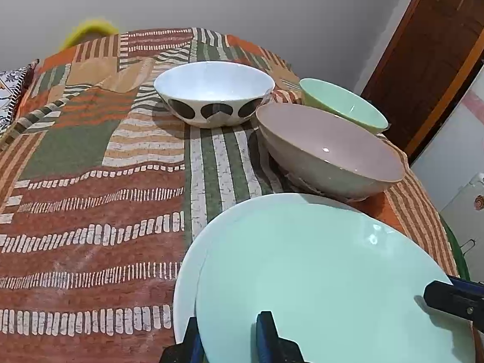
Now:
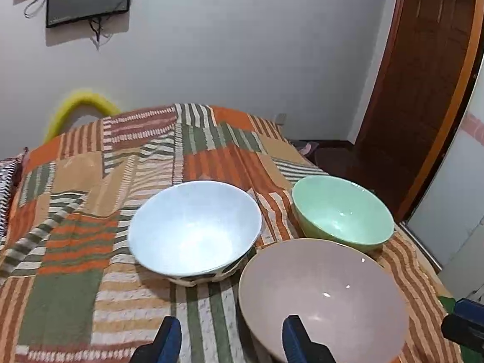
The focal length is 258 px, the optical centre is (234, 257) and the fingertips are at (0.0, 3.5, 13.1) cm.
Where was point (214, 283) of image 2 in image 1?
[228, 127]
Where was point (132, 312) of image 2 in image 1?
[147, 144]
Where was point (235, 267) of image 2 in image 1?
[248, 114]
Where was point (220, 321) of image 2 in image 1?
[233, 147]
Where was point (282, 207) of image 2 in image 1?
[288, 98]
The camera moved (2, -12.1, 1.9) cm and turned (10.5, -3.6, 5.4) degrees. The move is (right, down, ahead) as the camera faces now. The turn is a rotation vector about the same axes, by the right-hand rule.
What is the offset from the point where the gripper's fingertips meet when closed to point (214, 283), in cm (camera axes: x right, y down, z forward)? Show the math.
Same point in image 1: (228, 127)
Lens distortion: too large to triangulate
Estimated depth ≈ 26.6 cm
Right of the camera = (x − centre x) × depth ÷ focal length = (214 − 234) × 26.6 ÷ 258 = -2.1 cm
Down from the camera = (y − centre y) × depth ÷ focal length = (283 − 257) × 26.6 ÷ 258 = 2.7 cm
Offset = (right, down, depth) − fingertips = (-2.1, 2.7, 26.6) − (0.0, 3.5, 13.1) = (-2.1, -0.8, 13.5) cm
Would closing now pinch that exact spot? no
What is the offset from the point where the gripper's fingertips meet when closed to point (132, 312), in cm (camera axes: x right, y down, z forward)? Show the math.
Same point in image 1: (147, 144)
Lens distortion: too large to triangulate
Estimated depth ≈ 24.5 cm
Right of the camera ≈ -10.3 cm
Down from the camera ≈ 5.7 cm
Offset = (right, down, depth) − fingertips = (-10.3, 5.7, 24.5) − (0.0, 3.5, 13.1) = (-10.3, 2.2, 11.4) cm
Would closing now pinch that exact spot? no
